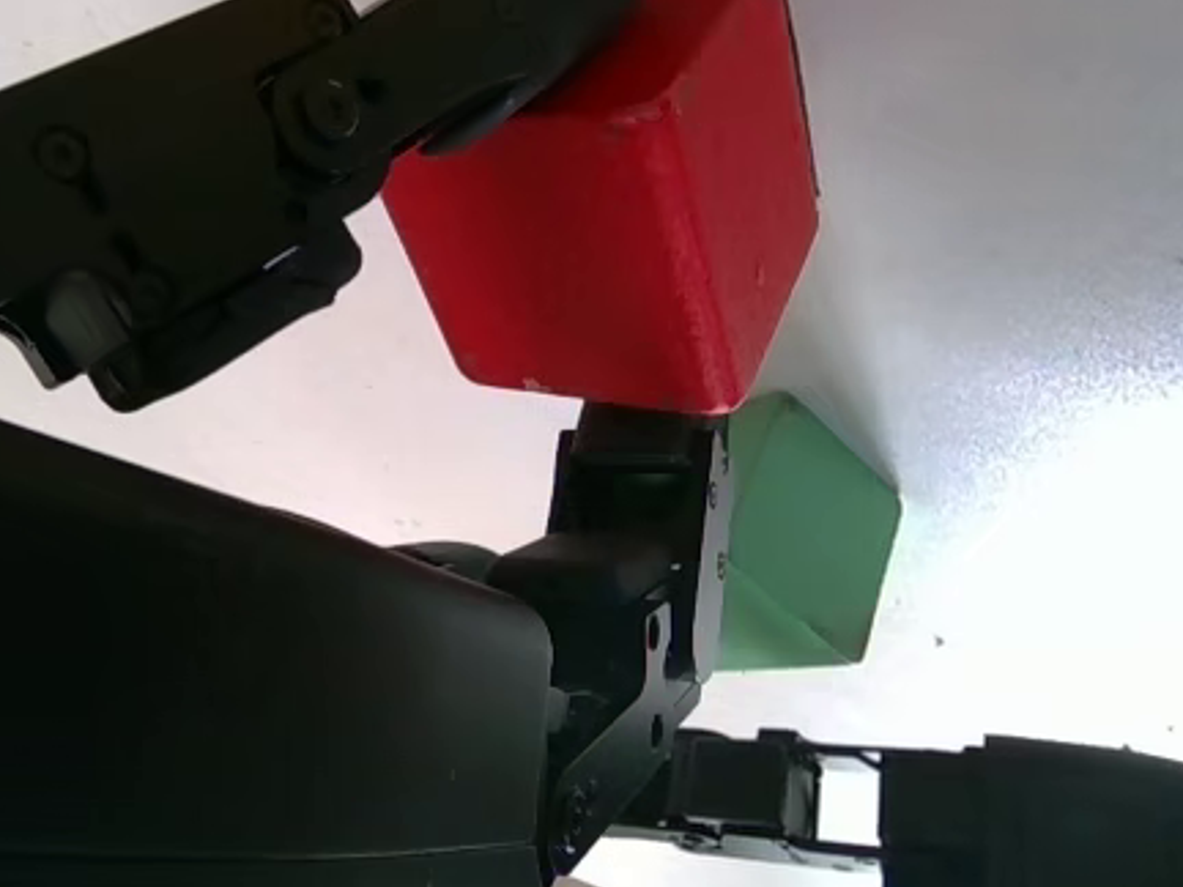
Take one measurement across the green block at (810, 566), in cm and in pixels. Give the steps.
Actual size ≈ 5.8 cm
Endpoints: (807, 666), (816, 417)
Size in pixels = √((816 - 807)² + (666 - 417)²) = 249 px
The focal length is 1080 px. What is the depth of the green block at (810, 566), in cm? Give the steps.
Depth = focal length · actual size / size in pixels = 1080 · 5.8 / 249 = 25.2 cm
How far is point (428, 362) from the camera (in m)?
0.309
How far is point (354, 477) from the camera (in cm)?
38.3
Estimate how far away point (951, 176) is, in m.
0.191
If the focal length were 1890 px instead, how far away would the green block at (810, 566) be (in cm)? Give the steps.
Depth = focal length · actual size / size in pixels = 1890 · 5.8 / 249 = 44.0 cm
